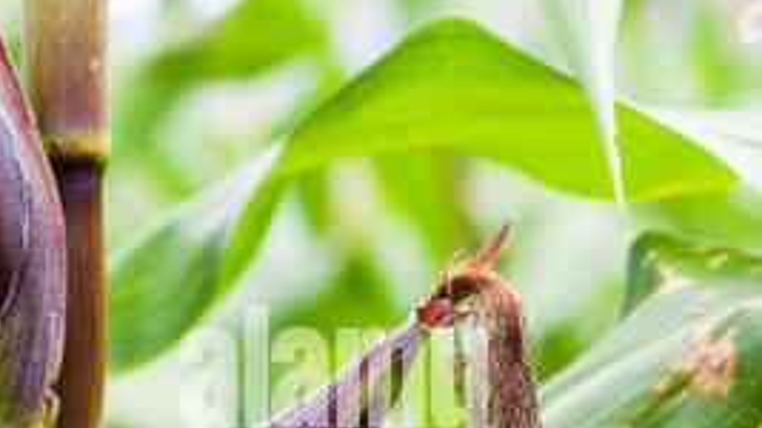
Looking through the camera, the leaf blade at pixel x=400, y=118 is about 705 mm away.
